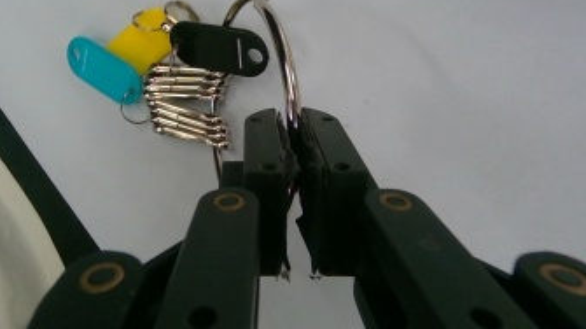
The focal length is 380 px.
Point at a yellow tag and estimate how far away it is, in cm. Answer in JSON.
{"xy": [140, 44], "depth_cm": 18.2}
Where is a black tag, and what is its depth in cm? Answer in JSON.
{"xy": [217, 48], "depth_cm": 16.8}
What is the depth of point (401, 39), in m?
0.162
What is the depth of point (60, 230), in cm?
28.8
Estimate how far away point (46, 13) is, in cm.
19.8
